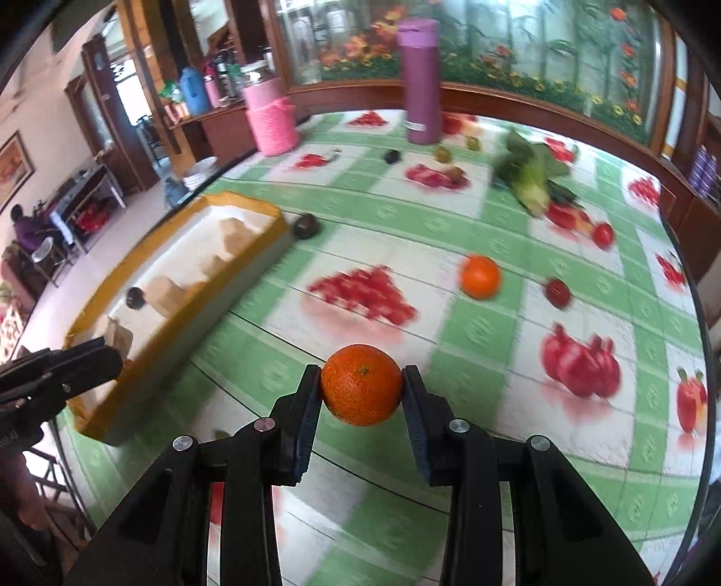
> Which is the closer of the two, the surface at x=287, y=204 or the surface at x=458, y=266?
the surface at x=458, y=266
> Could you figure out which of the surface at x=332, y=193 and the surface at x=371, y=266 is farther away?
the surface at x=332, y=193
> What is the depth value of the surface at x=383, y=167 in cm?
35.4 cm
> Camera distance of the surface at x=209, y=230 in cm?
32.1 cm
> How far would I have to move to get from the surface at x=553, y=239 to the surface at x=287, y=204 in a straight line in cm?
31.7 cm
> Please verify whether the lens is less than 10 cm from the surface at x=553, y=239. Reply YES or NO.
NO
